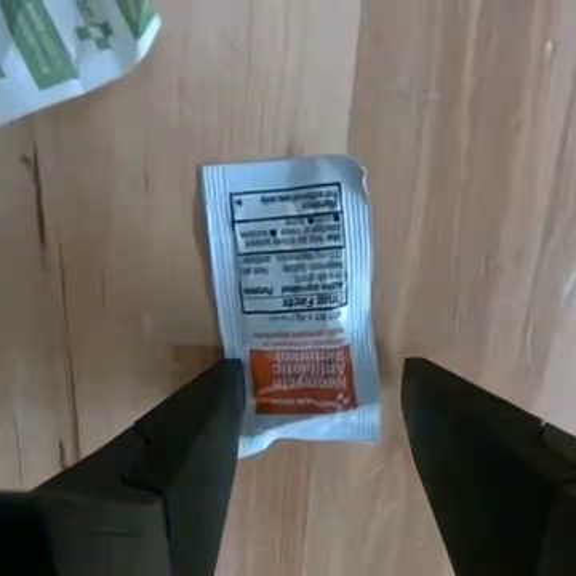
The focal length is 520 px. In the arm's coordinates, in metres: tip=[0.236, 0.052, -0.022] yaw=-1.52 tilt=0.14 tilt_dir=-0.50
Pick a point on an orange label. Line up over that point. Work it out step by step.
Orange label: at (303, 380)
Where the gripper would land: (328, 375)
Gap right in the picture ≈ -0.006 m
Gap up in the picture ≈ 0.000 m
Picture right, in the arm's axes = (cos(yaw), sin(yaw)) = (cos(-1.52), sin(-1.52)) = (0.051, -0.999)
Picture up, in the arm's axes = (-sin(yaw), cos(yaw)) = (0.999, 0.051)
Move = gap right × picture right + gap up × picture up = -0.006 × (0.051, -0.999) + 0.000 × (0.999, 0.051) = (0.000, 0.006) m
New position = tip + move = (0.236, 0.052) + (0.000, 0.006) = (0.236, 0.058) m
Distance to move = √(0.000² + 0.006²) = 0.006 m
Lined up to begin with (within 0.02 m)? 0.006 < 0.02, so yes
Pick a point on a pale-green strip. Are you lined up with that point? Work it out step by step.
Pale-green strip: at (45, 39)
Where the gripper would land: (328, 375)
Gap right in the picture ≈ -0.049 m
Gap up in the picture ≈ 0.062 m
Picture right, in the arm's axes = (cos(yaw), sin(yaw)) = (cos(-1.52), sin(-1.52)) = (0.051, -0.999)
Picture up, in the arm's axes = (-sin(yaw), cos(yaw)) = (0.999, 0.051)
Move = gap right × picture right + gap up × picture up = -0.049 × (0.051, -0.999) + 0.062 × (0.999, 0.051) = (0.059, 0.052) m
New position = tip + move = (0.236, 0.052) + (0.059, 0.052) = (0.295, 0.104) m
Distance to move = √(0.059² + 0.052²) = 0.079 m
Lined up (within 0.02 m)? 0.079 ≥ 0.02, so no
